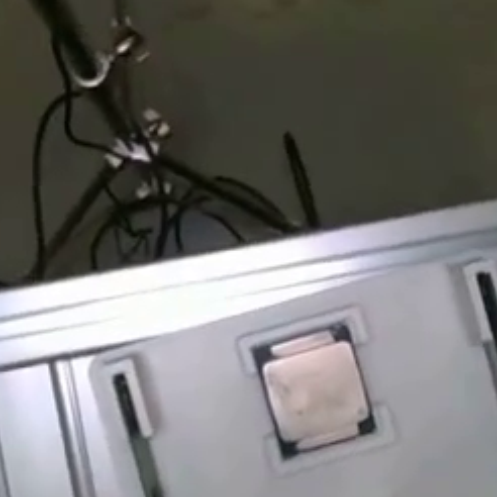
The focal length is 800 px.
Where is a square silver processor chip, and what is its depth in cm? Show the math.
Pixel: (318, 403)
Edges: (300, 337), (330, 442)
Size in pixels = √((330 − 300)² + (442 − 337)²) = 109 px
Actual size ≈ 4.9 cm
Distance from the camera = focal length × actual size / size in pixels = 800 × 4.9 / 109 = 36.0 cm
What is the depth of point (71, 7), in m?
1.242
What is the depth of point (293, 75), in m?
1.243
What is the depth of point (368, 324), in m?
0.372
